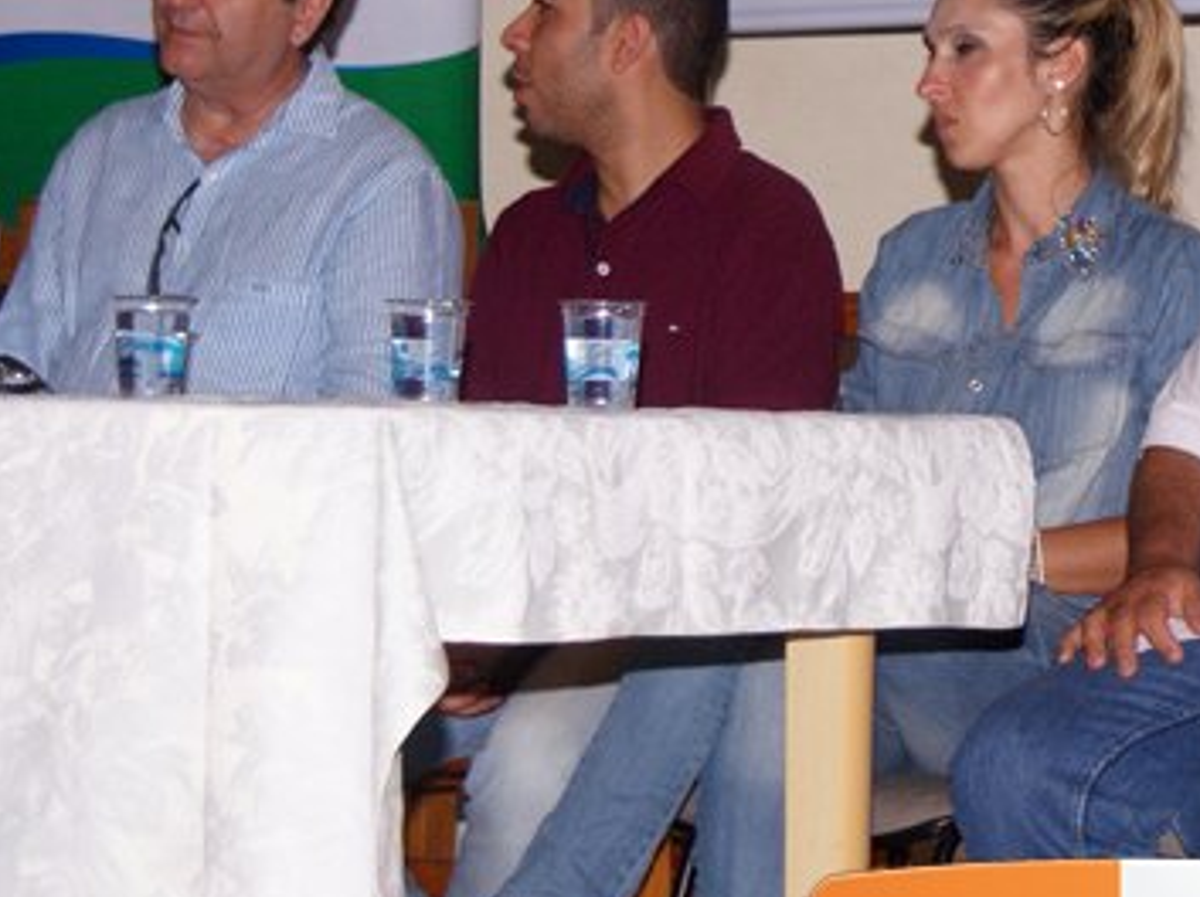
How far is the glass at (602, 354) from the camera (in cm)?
467.0
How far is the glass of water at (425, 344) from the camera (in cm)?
485.0
